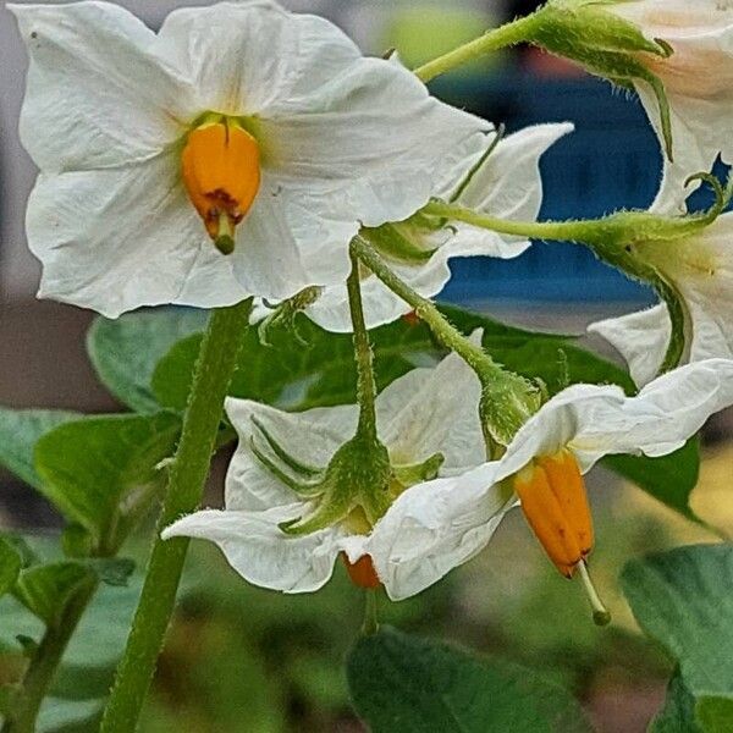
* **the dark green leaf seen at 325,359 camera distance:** 8 inches
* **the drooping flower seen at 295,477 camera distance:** 7 inches
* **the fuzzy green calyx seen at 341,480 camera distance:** 7 inches
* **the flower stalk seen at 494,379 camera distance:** 7 inches
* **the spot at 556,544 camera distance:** 6 inches
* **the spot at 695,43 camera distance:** 7 inches
